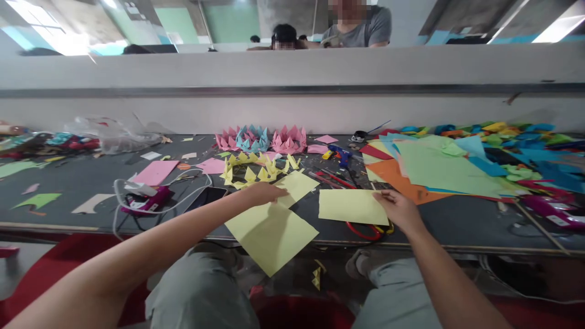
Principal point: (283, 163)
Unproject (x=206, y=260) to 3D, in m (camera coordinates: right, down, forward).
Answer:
(-0.163, 0.273, 0.307)

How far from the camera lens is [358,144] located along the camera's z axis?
25.25 inches

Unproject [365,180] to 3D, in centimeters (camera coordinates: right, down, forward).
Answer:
(26.6, 7.0, 46.7)

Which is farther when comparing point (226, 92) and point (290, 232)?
point (226, 92)

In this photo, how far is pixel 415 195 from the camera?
0.423 meters

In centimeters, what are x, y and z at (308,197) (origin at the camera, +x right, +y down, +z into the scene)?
(7.2, 12.7, 41.0)

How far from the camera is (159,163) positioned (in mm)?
552

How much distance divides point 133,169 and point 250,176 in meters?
0.462

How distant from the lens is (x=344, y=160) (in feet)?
1.711

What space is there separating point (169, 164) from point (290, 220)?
0.522m

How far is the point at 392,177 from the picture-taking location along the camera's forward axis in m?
0.482

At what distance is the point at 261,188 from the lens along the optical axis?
325 mm

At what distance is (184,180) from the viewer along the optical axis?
0.473 metres

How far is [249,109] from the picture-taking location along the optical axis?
2.480 ft

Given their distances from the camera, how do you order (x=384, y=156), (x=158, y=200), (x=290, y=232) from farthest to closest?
(x=384, y=156) > (x=158, y=200) > (x=290, y=232)

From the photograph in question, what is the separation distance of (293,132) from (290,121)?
14.0cm

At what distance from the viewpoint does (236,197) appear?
0.911 feet

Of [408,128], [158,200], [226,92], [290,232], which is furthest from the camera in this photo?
[226,92]

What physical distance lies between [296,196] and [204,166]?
365 mm

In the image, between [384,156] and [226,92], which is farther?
[226,92]

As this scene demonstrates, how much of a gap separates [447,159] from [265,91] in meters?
0.956

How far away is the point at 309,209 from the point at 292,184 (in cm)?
11.4

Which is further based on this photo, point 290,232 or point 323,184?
point 323,184
